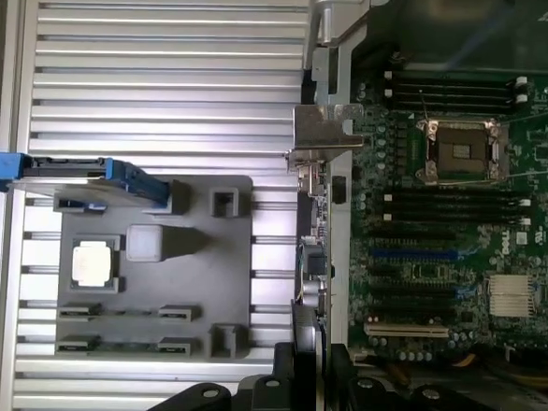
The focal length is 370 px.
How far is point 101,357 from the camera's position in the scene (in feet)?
1.371

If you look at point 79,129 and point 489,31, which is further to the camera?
point 79,129

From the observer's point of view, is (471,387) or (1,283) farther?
(1,283)

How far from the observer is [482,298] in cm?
39.1

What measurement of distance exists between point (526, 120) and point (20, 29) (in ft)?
2.007

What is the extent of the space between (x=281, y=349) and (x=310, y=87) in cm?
34.6

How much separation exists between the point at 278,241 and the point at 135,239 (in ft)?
0.593

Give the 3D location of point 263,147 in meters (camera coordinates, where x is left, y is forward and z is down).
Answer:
(0.012, 0.435, -0.068)

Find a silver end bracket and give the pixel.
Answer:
(326, 127)

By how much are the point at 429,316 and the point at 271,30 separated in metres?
0.378

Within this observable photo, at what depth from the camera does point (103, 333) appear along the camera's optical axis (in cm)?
41.3

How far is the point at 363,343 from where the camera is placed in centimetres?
38.9

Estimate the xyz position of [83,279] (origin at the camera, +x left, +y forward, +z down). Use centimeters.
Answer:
(20.9, 40.5, 8.2)

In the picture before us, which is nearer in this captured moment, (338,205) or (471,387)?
(338,205)

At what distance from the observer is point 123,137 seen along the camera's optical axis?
44.2 cm

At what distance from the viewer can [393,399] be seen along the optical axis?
8.7 cm

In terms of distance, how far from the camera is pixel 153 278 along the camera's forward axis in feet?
1.371

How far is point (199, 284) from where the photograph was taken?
1.366 feet
